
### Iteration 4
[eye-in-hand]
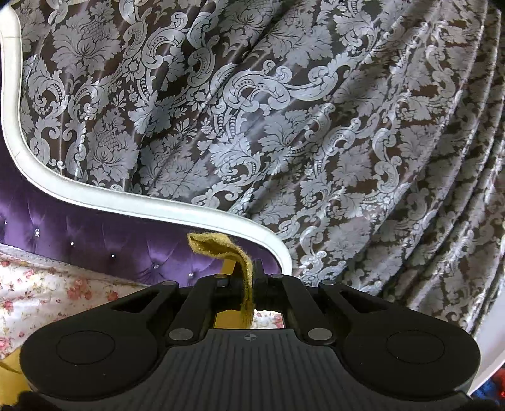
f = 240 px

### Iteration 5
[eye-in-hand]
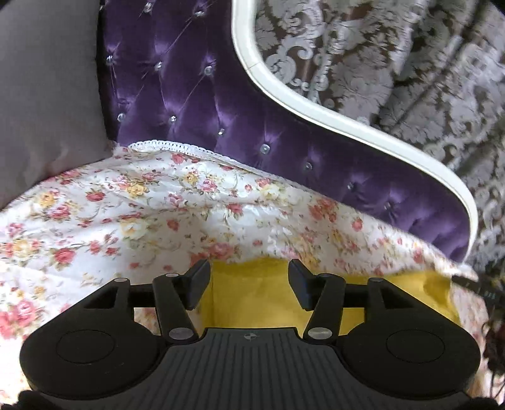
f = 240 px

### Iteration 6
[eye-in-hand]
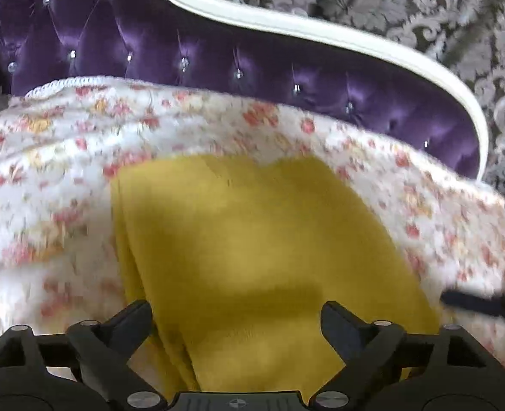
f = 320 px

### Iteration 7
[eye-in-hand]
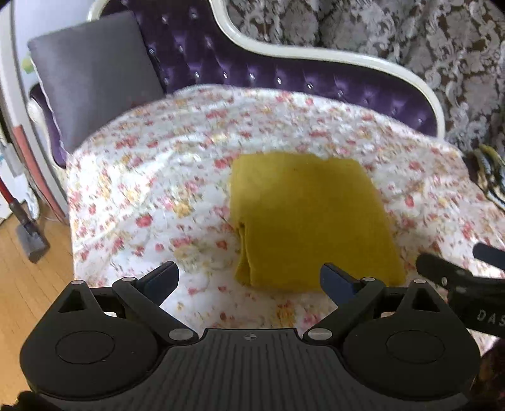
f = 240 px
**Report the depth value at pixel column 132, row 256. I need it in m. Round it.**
0.24 metres

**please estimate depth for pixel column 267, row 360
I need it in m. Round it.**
0.05 metres

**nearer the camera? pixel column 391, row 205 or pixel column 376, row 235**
Pixel column 376, row 235

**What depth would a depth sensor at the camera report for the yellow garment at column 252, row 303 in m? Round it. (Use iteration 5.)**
0.20 metres

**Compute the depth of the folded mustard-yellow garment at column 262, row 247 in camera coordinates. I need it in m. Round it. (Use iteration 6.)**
0.21 metres

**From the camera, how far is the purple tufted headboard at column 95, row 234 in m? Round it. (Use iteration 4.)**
0.39 metres

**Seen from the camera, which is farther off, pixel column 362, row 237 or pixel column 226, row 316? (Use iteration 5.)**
Pixel column 362, row 237

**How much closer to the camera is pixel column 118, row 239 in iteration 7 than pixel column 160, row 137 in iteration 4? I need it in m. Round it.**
0.15 metres

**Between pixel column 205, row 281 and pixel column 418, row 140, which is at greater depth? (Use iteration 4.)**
Pixel column 418, row 140

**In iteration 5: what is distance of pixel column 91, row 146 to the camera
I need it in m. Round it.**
0.28 metres

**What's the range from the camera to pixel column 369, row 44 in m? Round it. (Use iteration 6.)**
0.47 metres

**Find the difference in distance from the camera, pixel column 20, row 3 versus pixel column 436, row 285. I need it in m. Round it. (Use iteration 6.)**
0.04 metres

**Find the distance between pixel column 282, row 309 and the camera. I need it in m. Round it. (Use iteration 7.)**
0.21 metres

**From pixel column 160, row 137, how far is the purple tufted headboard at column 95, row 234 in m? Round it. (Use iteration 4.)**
0.23 metres

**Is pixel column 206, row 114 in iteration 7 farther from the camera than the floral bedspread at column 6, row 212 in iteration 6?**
Yes

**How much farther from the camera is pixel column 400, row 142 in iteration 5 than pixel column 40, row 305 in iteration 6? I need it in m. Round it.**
0.25 metres

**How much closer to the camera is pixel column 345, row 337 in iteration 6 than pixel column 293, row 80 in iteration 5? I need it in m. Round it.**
0.31 metres

